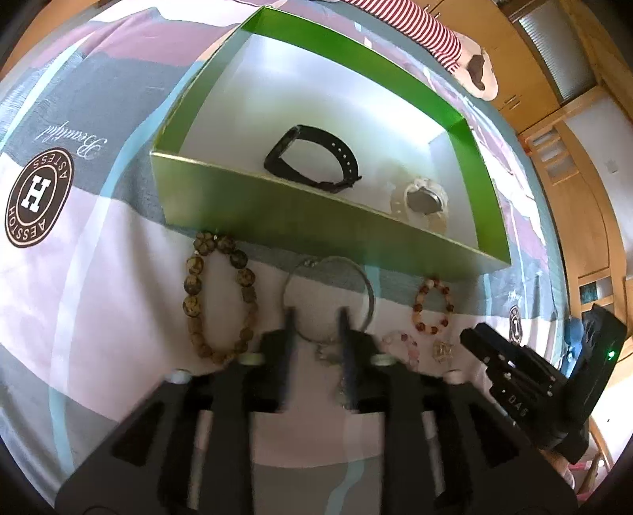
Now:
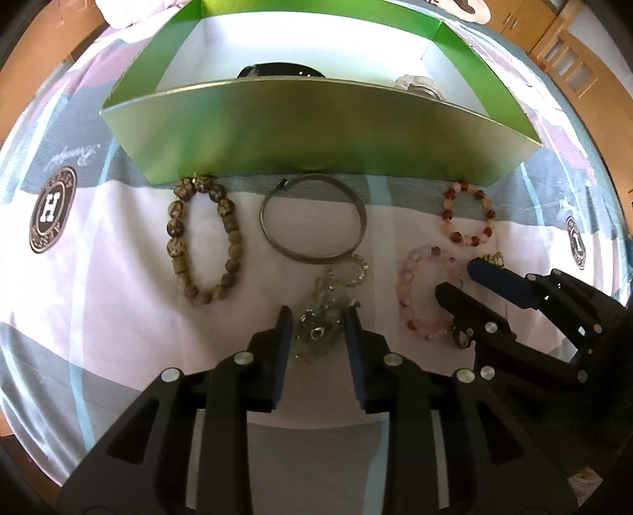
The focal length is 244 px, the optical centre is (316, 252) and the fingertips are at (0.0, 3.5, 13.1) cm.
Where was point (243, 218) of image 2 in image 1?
[261, 289]
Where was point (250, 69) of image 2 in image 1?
[293, 133]
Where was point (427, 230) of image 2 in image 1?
[400, 319]
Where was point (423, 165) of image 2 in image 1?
[408, 262]
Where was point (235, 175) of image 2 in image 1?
[257, 243]
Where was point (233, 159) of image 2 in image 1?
[257, 226]
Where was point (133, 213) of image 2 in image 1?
[142, 251]
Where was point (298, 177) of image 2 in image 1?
[316, 259]
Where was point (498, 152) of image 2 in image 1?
[471, 263]
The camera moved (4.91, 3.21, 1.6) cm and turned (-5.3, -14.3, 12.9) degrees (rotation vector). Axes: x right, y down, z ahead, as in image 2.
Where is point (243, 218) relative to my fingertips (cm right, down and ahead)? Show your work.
Match in image 1: (261, 289)
Lens distortion: small
Corrected for the turn = (261, 289) rotated by (5.3, 14.3, -12.9) degrees = (329, 270)
Shift in x = 329 − 243 = 86 px
Pixels from centre = 329 − 316 = 13 px
Depth = (focal length × move right − pixels from centre × move ahead) ÷ shift = (244 × 4.91 − 13 × 1.6) ÷ 86 = (1198.04 − 20.8) ÷ 86 = 1177.24 ÷ 86 = 13.7 cm
Right of the camera = (x − centre x) × depth ÷ focal length = (243 − 316) × 13.7 ÷ 244 = -4.1 cm
Down from the camera = (y − centre y) × depth ÷ focal length = (218 − 252) × 13.7 ÷ 244 = -1.9 cm
Offset = (right, down, depth) − fingertips = (-4.1, -1.9, 13.7) − (0.0, 3.5, 13.1) = (-4.1, -5.4, 0.6) cm
Would closing now pinch that exact spot? no
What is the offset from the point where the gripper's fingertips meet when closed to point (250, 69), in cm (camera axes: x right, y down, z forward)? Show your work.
Match in image 1: (293, 133)
Lens distortion: too large to triangulate
Depth by eye ≈ 12.9 cm
Right of the camera ≈ -4.5 cm
Down from the camera ≈ -12.5 cm
Offset = (right, down, depth) − fingertips = (-4.5, -12.5, 12.9) − (0.0, 3.5, 13.1) = (-4.5, -16.0, -0.2) cm
Would closing now pinch that exact spot? no
